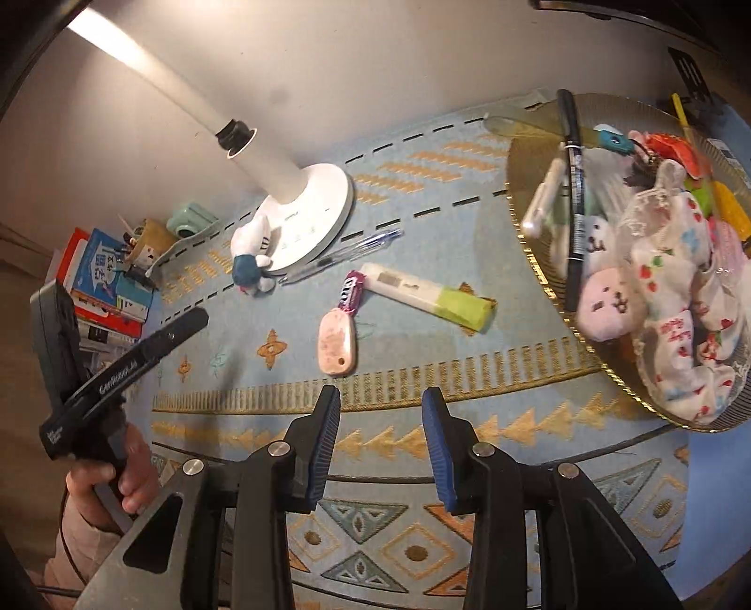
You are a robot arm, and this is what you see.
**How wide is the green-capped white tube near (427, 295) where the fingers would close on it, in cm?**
I'd estimate 2.4 centimetres.

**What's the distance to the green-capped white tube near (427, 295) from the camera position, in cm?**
It's roughly 22.1 centimetres from the lens.

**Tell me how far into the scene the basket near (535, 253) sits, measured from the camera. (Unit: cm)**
I'd say 13.1 centimetres.

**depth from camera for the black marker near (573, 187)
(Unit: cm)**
About 12.3 centimetres.

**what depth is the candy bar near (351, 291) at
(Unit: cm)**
About 24.7 centimetres from the camera.

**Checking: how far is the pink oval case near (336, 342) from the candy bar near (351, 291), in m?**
approx 0.045 metres

